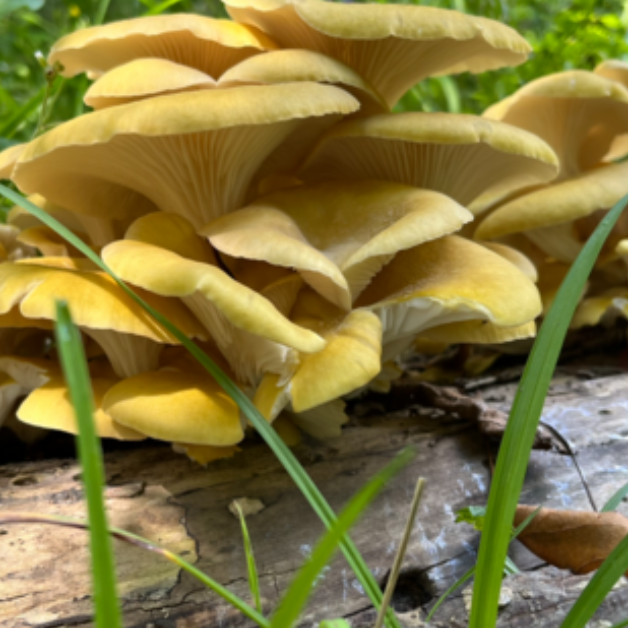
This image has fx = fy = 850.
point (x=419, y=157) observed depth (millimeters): 212
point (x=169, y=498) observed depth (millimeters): 186
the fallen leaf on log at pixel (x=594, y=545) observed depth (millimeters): 171
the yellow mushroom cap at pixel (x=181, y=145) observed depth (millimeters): 185
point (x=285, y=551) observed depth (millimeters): 178
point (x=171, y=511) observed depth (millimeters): 182
